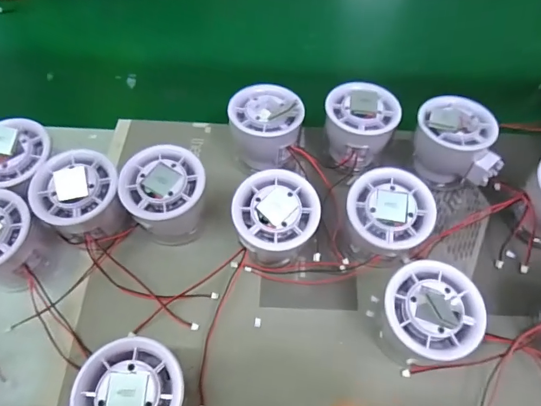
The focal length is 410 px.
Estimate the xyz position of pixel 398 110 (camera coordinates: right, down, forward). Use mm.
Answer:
(100, -72, 319)

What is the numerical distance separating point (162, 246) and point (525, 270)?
0.27 metres

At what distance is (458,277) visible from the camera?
254 mm

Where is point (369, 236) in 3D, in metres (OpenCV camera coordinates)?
(0.065, 0.022, 0.271)

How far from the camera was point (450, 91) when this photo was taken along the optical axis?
88.9 cm

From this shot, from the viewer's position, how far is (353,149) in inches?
12.71

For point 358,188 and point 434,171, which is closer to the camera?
point 358,188

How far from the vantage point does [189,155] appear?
29.4cm

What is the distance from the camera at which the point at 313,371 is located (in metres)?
0.28

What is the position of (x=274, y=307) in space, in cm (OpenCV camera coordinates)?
(0.3, 7.5, 29.8)

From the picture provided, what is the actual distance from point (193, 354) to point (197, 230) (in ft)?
0.31

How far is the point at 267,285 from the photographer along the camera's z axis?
304 mm

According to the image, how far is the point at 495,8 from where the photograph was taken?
802 mm

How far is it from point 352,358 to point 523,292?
0.14 m

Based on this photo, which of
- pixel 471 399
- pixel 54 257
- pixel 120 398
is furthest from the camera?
pixel 54 257

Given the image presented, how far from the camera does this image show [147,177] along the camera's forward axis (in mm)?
283

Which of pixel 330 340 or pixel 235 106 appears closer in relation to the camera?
pixel 330 340

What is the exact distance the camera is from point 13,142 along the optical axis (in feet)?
0.96

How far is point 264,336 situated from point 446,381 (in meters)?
0.12

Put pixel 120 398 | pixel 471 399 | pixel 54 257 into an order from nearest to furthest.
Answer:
pixel 120 398
pixel 471 399
pixel 54 257

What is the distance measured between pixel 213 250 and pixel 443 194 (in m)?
0.19

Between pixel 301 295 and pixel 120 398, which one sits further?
pixel 301 295

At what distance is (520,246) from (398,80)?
64.8cm
